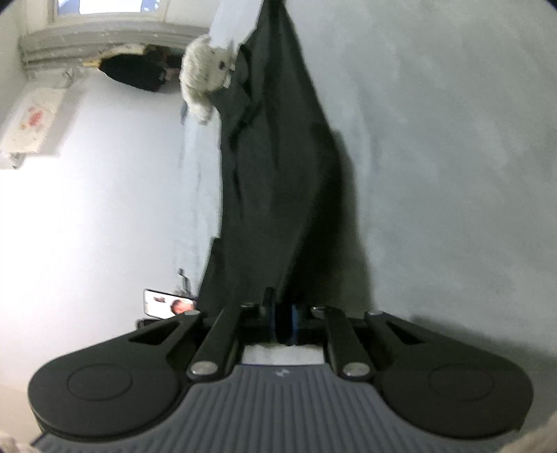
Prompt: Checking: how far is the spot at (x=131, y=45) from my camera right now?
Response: 167.8 cm

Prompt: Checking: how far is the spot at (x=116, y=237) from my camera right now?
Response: 164.3 cm

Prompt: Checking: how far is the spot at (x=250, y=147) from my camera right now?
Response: 31.3 cm

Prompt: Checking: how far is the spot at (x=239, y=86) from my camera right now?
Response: 36.4 cm

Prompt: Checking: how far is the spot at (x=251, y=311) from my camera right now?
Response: 10.1 cm

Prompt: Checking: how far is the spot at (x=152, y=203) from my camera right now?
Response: 184.2 cm

